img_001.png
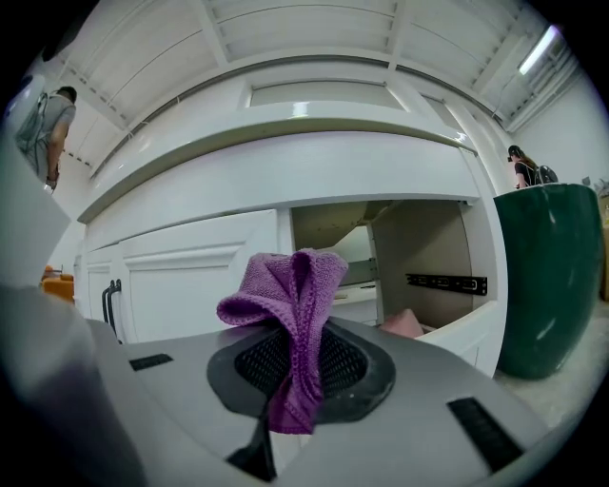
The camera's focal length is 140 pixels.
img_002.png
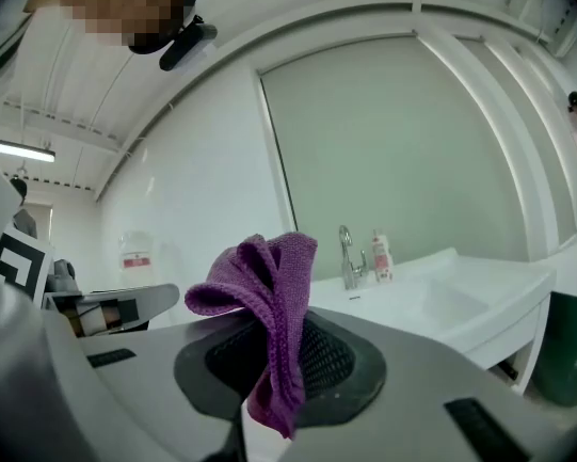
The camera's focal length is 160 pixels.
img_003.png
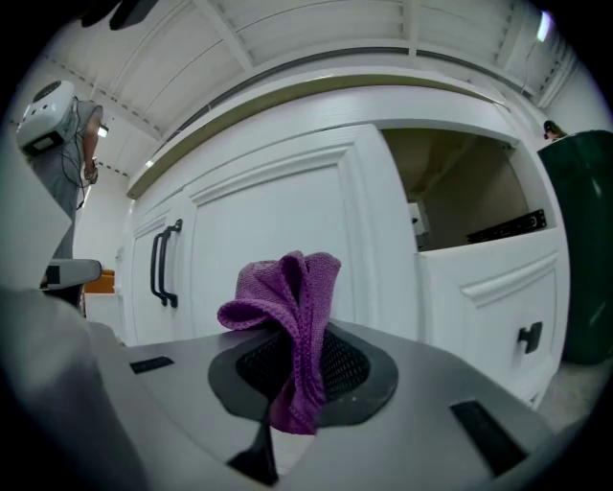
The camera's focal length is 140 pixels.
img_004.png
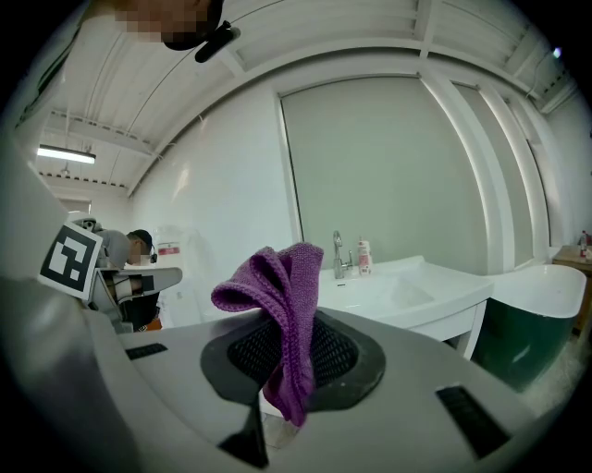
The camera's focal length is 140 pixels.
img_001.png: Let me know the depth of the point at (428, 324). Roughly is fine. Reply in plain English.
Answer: Estimated at 0.25 m.
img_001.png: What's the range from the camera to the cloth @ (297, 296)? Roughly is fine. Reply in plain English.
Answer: 0.08 m from the camera.
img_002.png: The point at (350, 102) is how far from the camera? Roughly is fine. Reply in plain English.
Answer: I'd estimate 0.85 m.
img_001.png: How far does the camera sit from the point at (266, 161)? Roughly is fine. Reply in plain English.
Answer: Depth: 0.14 m.
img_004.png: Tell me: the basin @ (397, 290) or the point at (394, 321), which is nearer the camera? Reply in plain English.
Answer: the point at (394, 321)
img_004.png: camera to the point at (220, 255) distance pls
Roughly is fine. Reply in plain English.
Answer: That's 1.07 m.
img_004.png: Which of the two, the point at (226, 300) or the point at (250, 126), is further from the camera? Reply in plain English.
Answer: It's the point at (250, 126).
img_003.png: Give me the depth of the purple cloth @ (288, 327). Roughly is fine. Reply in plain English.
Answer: The depth is 0.08 m.
